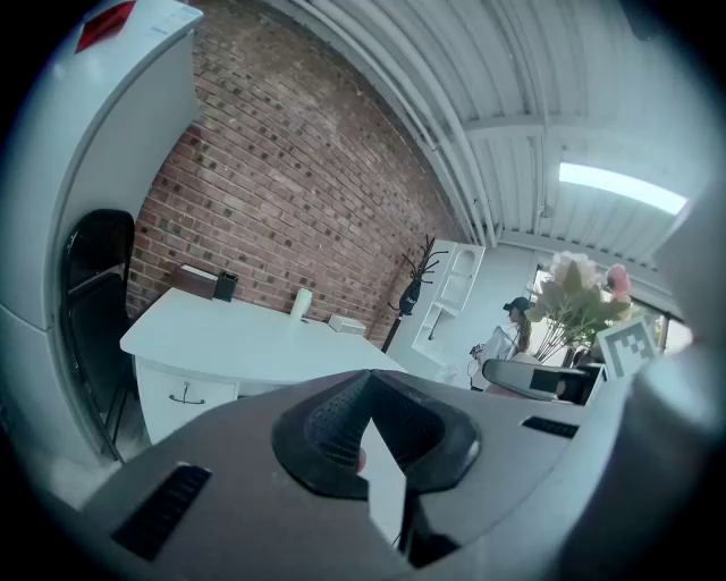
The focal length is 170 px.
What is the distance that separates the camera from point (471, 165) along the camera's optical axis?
1.27 metres

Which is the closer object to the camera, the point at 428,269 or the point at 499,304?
the point at 428,269

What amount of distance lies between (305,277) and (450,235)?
2.00 m

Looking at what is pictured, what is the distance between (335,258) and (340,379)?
3.611 ft

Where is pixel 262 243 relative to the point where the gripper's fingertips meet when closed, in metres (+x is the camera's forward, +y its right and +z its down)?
(0.716, -0.562, -0.300)

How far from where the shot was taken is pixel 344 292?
1277mm

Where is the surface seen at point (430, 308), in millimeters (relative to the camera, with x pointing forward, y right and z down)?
(1592, 628, 184)

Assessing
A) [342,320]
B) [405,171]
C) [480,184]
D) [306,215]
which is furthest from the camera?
[480,184]

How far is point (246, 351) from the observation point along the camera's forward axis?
1.645 feet

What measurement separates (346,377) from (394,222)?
57.85 inches

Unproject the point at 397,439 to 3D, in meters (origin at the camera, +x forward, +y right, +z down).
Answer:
(0.080, 0.019, 0.088)

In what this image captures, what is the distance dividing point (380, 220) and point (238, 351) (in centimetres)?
123.9

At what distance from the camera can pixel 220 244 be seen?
690 mm

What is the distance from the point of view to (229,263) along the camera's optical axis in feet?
2.44

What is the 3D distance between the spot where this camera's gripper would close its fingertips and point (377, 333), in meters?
1.62

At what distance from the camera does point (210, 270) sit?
68.6 cm

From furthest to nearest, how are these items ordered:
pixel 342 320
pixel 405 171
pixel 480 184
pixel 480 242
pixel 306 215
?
pixel 480 242
pixel 480 184
pixel 405 171
pixel 342 320
pixel 306 215

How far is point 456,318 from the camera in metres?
2.48

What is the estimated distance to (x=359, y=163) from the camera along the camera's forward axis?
40.56 inches

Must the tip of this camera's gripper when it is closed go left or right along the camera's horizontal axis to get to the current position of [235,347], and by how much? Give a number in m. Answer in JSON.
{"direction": "left", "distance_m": 0.449}

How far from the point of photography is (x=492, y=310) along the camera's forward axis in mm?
2239

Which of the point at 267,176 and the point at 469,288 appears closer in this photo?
the point at 267,176

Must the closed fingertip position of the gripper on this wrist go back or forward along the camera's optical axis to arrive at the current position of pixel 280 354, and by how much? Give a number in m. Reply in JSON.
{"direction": "forward", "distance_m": 0.481}

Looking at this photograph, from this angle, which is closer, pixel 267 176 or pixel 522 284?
pixel 267 176

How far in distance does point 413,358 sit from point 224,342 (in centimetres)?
149.3

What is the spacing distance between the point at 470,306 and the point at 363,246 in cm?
210.1

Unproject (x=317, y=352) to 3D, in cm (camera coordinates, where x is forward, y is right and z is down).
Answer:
(74.5, -22.3, 29.1)
